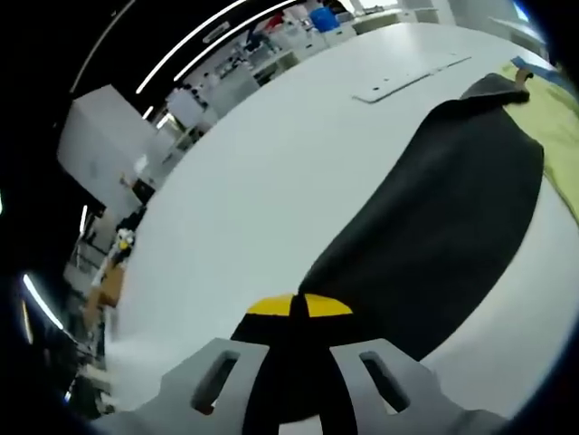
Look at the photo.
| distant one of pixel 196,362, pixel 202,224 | pixel 202,224 |
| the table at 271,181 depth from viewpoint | 22.5cm |
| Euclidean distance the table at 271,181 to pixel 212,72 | 636.1cm |
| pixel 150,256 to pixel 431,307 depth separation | 29.7cm |
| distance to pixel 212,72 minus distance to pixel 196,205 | 390.3cm |
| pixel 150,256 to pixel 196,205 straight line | 22.5cm |
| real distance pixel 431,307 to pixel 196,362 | 11.4cm |
